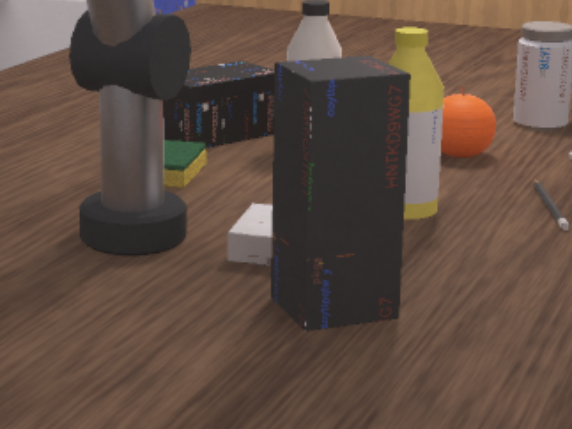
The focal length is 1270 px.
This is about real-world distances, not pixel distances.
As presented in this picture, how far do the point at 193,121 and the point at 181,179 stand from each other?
14.1 cm

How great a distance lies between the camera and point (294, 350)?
946 mm

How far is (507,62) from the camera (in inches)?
74.91

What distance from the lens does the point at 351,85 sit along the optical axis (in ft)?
3.043

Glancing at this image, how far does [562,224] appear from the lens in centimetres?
120.7

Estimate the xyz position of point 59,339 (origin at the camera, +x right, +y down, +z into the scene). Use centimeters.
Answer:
(-16.9, 9.4, 94.9)

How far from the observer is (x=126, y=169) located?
3.636 ft

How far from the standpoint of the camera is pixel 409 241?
1.170 metres

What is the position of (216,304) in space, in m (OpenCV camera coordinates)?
(-0.055, 0.071, 1.022)

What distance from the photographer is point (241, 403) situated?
865 mm

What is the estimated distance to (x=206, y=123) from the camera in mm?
1433

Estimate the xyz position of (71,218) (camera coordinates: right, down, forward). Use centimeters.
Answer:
(-20.4, 0.5, 120.5)

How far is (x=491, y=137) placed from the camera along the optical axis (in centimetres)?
140.9
